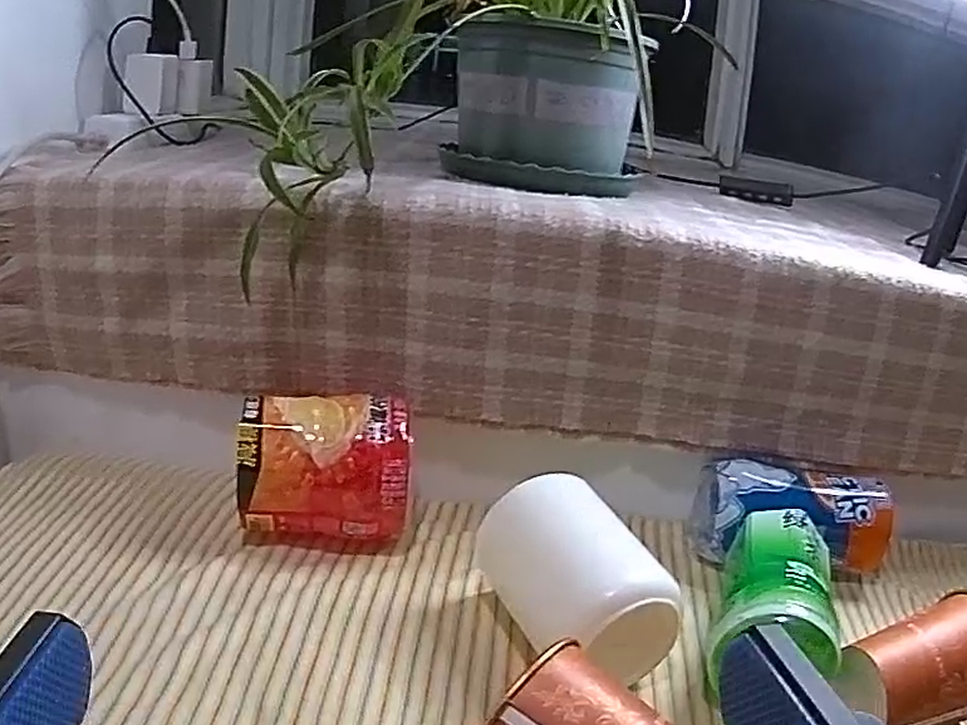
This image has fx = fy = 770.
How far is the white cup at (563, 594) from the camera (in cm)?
35.7
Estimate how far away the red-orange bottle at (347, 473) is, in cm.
40.5
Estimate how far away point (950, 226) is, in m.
0.452
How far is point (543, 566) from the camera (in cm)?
34.7
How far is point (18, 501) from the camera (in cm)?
44.4
